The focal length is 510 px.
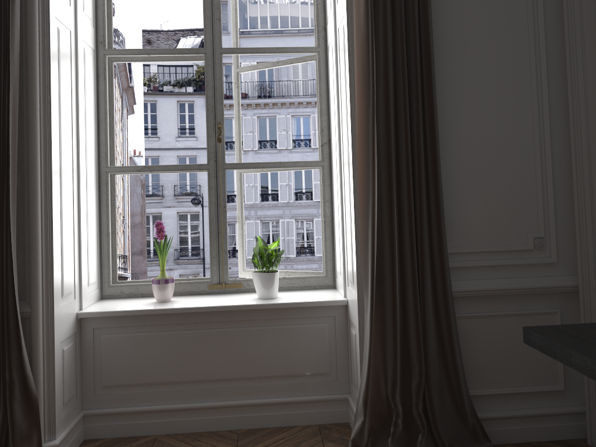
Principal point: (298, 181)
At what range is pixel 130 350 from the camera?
9.31 feet

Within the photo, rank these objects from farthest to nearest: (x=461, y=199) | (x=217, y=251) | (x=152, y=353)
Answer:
(x=217, y=251)
(x=152, y=353)
(x=461, y=199)

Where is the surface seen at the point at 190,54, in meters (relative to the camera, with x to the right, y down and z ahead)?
(-0.68, -0.80, 3.24)

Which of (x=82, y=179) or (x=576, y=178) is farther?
(x=82, y=179)

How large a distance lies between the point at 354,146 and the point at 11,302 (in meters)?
1.78

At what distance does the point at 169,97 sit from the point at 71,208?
349 centimetres

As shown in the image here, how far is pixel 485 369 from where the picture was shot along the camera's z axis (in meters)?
2.61

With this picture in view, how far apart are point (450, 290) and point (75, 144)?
84.4 inches

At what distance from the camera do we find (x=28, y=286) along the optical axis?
2465 mm

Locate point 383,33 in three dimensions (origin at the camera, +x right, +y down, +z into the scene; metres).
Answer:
(0.42, -0.72, 2.51)

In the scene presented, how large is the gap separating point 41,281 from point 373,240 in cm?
159

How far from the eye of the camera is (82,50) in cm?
298

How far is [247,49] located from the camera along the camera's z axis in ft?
10.7

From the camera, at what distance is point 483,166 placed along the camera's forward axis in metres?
2.67

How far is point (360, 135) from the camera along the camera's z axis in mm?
2517

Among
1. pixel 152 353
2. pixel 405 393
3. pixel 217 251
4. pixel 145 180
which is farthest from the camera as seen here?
pixel 145 180

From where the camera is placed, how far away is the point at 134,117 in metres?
5.93

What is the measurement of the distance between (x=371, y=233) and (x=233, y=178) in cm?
383

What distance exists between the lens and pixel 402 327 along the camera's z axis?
8.13ft

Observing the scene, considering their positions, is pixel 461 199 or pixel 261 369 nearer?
pixel 461 199

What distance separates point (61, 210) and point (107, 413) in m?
1.14

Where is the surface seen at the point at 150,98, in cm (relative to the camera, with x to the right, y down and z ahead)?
(-172, -97, 599)

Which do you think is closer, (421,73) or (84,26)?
(421,73)
